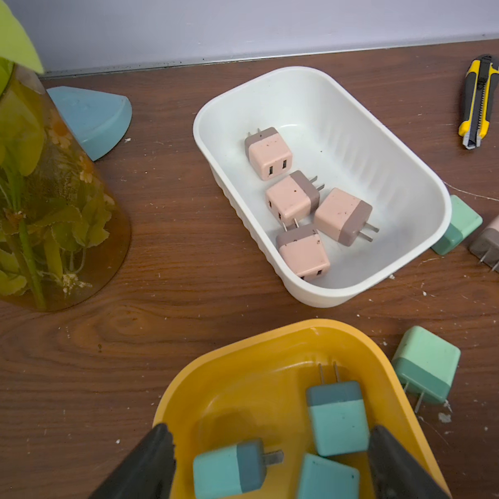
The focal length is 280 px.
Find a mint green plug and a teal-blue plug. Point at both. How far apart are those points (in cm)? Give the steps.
Mint green plug: at (465, 221), depth ≈ 27.6 cm
Teal-blue plug: at (230, 470), depth ≈ 18.0 cm
Gap in the image plane ≈ 27.6 cm
Depth gap = 27.6 − 18.0 = 9.6 cm
Distance = √(gap in the image plane² + depth gap²) = √(27.6² + 9.6²) = 29.2 cm
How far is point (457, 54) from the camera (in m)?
0.423
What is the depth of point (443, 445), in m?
0.225
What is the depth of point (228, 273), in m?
0.290
